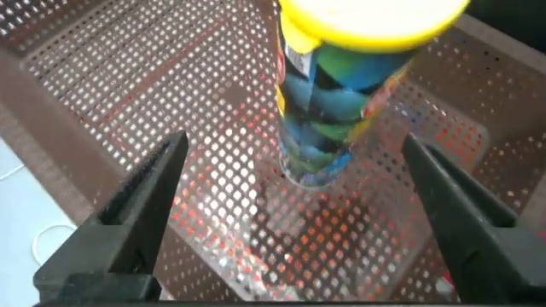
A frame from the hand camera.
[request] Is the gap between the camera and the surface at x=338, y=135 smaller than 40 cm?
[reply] yes
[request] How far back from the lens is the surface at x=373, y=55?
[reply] The surface at x=373, y=55 appears at a camera distance of 10.0 cm.
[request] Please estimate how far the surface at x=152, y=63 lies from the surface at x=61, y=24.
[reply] The surface at x=152, y=63 and the surface at x=61, y=24 are 12.1 cm apart.
